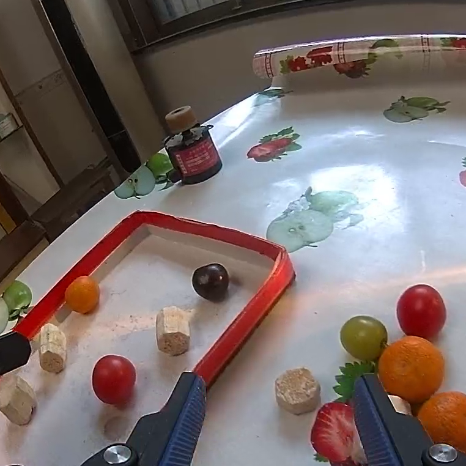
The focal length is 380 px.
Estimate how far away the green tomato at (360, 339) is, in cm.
21.6
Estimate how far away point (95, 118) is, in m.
1.708
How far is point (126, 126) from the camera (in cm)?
177.2
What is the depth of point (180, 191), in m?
0.445
